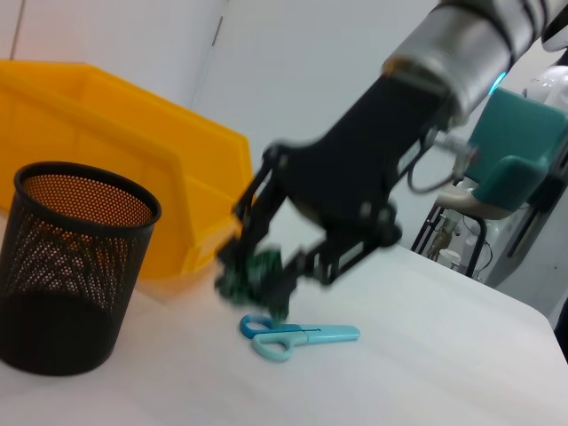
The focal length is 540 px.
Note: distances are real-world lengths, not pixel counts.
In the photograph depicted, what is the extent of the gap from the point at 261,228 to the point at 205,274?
0.179 m

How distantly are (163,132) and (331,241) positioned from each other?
28.1cm

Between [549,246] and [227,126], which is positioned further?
[549,246]

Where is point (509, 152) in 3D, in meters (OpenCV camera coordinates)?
(0.645, -0.176, 1.516)

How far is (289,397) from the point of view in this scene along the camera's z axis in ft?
1.252

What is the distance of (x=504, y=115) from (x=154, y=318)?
139.9 cm

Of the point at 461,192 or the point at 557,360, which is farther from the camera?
the point at 461,192

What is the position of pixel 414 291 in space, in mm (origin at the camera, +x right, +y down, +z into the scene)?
(163, 92, 650)

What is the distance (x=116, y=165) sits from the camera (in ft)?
1.356

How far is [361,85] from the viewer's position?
0.771m

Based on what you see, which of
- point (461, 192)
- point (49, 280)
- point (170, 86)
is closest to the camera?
point (49, 280)

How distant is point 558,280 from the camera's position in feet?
5.909

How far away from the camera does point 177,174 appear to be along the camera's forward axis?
15.59 inches

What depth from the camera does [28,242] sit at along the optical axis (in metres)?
0.291

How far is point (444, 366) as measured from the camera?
0.507 m

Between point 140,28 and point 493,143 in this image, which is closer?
point 140,28

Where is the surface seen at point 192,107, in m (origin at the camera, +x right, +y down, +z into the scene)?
(-0.133, -0.168, 0.844)

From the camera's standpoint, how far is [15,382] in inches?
12.01

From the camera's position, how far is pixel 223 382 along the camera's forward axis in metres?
0.370

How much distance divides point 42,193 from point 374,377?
290mm

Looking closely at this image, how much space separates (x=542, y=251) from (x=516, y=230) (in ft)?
0.346

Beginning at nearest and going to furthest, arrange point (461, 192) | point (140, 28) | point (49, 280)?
point (49, 280)
point (140, 28)
point (461, 192)

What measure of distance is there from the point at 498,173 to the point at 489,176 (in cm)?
2.8
